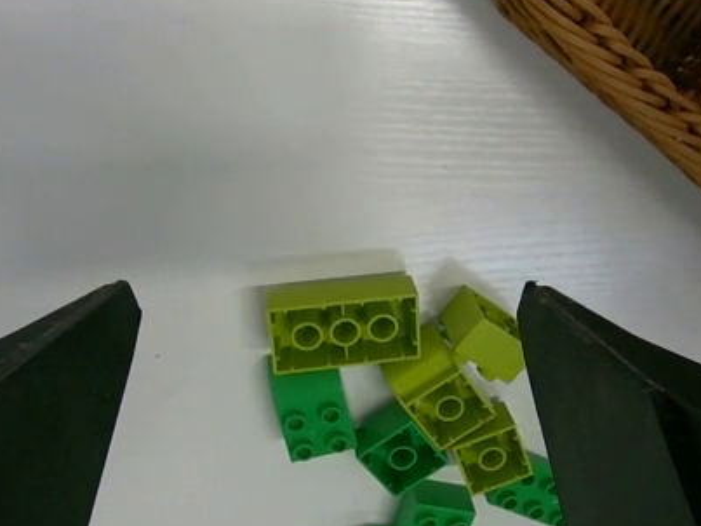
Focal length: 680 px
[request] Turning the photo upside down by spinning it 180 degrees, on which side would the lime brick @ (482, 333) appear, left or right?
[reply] left
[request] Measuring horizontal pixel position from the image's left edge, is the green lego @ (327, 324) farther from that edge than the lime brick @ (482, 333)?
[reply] no
